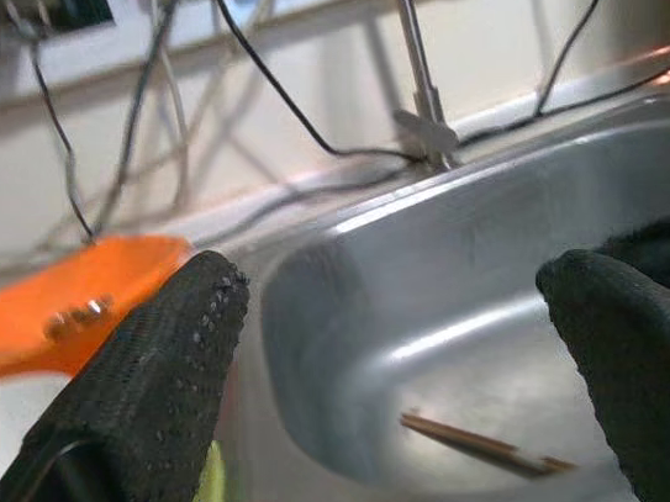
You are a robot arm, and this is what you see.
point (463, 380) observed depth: 49.6 centimeters.
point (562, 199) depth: 52.8 centimeters.
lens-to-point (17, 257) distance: 54.2 centimeters.
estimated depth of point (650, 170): 49.6 centimeters.
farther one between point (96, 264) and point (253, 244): Point (253, 244).
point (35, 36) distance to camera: 47.9 centimeters.
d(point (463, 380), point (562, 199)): 22.3 centimeters.
